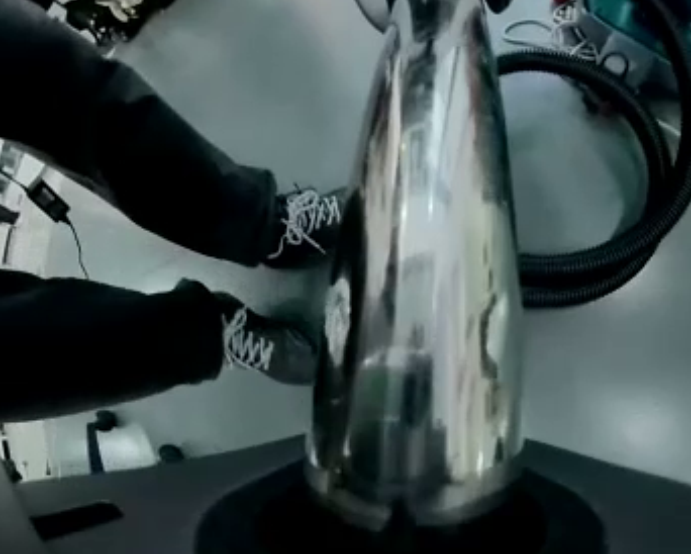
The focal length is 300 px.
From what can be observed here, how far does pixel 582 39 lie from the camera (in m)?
0.357

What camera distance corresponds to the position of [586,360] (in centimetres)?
32.9

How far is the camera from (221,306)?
480 mm

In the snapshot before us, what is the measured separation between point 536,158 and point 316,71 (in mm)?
565

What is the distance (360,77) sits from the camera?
2.005ft

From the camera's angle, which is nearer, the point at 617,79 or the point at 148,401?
the point at 617,79

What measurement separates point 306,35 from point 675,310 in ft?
3.450

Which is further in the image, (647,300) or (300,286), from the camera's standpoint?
(300,286)

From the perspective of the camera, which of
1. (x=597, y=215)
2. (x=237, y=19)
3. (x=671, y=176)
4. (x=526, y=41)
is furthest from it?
(x=237, y=19)

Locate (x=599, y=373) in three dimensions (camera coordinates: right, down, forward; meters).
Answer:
(0.341, 0.135, 0.317)

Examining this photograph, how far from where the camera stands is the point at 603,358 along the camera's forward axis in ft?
1.042

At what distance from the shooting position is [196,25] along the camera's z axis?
119.1cm

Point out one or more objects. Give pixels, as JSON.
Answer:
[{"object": "wand", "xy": [429, 215]}]

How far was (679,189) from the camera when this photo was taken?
0.767 ft

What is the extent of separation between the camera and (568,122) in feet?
1.276

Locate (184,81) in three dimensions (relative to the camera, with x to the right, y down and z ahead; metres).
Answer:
(-0.649, -0.742, 1.043)

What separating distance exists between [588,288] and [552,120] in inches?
11.63

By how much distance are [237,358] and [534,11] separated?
880mm
